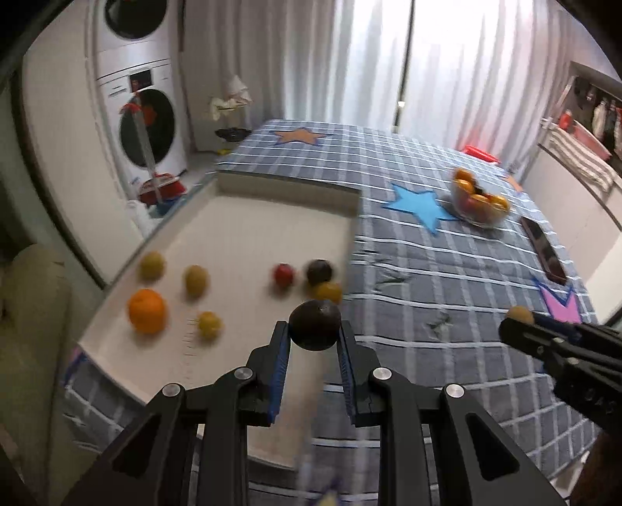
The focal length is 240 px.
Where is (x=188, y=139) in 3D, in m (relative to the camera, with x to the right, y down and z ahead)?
(-1.063, -1.071, 1.631)

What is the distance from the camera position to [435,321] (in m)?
0.205

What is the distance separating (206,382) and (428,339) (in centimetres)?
19.1

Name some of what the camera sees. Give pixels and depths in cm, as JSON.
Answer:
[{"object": "white tray", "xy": [249, 218], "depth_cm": 28.7}, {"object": "red fruit", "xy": [283, 273], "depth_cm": 20.4}, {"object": "dark fruit", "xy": [320, 271], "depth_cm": 20.6}, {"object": "orange", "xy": [147, 316], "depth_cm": 15.6}, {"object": "dark plum", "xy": [315, 325], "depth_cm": 10.8}]

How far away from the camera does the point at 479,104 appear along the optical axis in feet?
3.565

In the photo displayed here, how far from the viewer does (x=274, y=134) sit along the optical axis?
517mm

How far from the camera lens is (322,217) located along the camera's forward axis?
29.5 cm

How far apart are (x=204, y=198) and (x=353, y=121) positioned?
1473mm

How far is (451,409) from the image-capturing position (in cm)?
5.5

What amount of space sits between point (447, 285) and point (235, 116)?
180.5cm

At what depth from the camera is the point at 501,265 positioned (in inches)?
10.27

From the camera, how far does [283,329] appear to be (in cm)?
11.0

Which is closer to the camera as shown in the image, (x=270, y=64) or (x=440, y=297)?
(x=440, y=297)

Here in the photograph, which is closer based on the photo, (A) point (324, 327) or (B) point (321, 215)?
(A) point (324, 327)

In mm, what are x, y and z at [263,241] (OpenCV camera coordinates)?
(-56, -27, 261)

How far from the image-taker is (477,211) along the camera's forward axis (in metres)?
0.294

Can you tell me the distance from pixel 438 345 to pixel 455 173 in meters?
0.293
